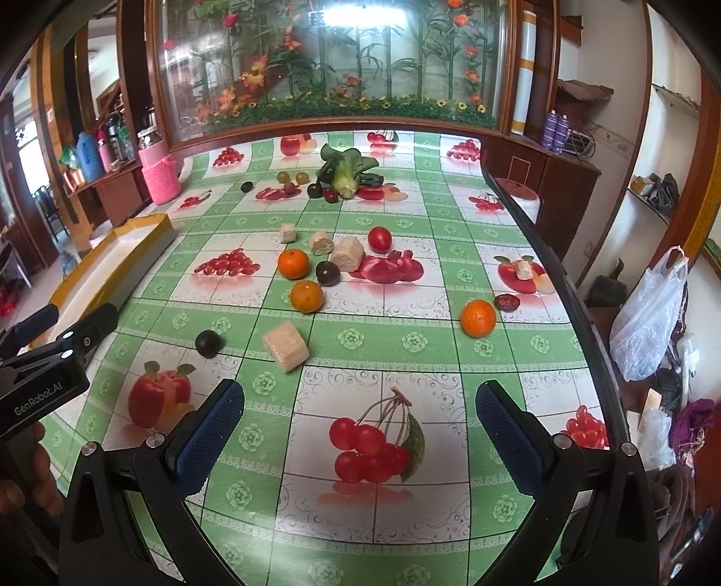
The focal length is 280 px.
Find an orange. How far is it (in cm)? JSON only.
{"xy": [479, 314], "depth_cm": 22.9}
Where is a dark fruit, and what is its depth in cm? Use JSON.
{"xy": [208, 342], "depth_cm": 22.2}
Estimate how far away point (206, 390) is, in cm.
20.6
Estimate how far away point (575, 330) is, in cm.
24.0
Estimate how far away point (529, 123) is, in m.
1.073
